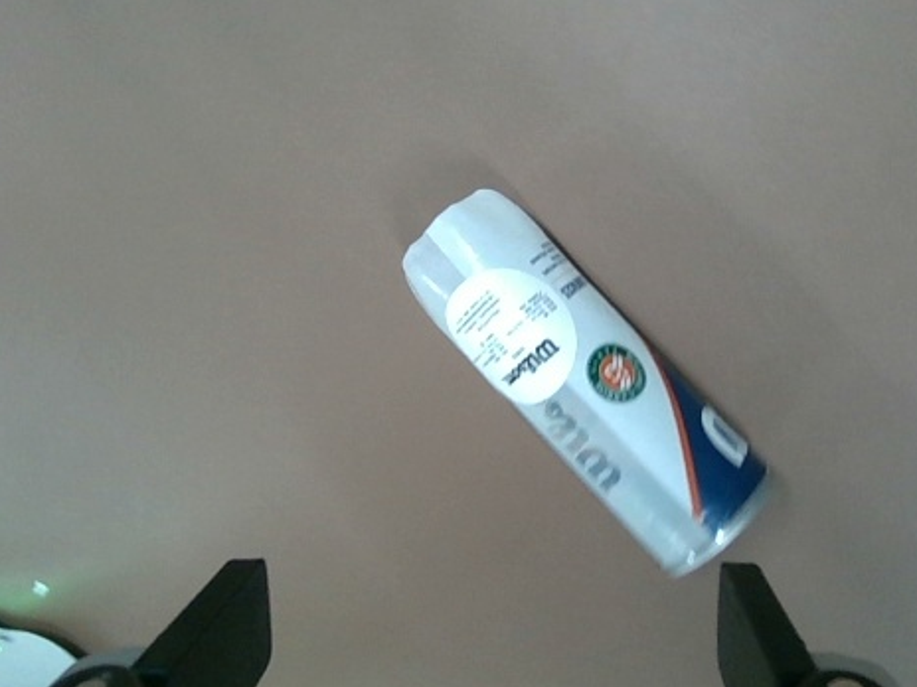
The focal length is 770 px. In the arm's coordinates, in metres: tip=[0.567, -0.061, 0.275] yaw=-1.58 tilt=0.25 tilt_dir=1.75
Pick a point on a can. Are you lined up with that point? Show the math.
Can: pixel (607, 401)
Going straight down, the gripper lands at: (629, 385)
Offset right in the image ≈ -0.010 m
Offset up in the image ≈ -0.007 m
Image right, in the arm's axes = (cos(yaw), sin(yaw)) = (cos(-1.58), sin(-1.58)) = (-0.009, -1.000)
Image up, in the arm's axes = (-sin(yaw), cos(yaw)) = (1.000, -0.009)
Move = offset right * image right + offset up * image up = -0.010 * (-0.009, -1.000) + (-0.007) * (1.000, -0.009) = (-0.007, 0.010) m
Target = tip + move = (0.567, -0.061) + (-0.007, 0.010) = (0.560, -0.051) m
Distance to move = sqrt((-0.007)^2 + 0.010^2) = 0.012 m
Lined up (within 0.02 m)? 0.012 < 0.02, so yes
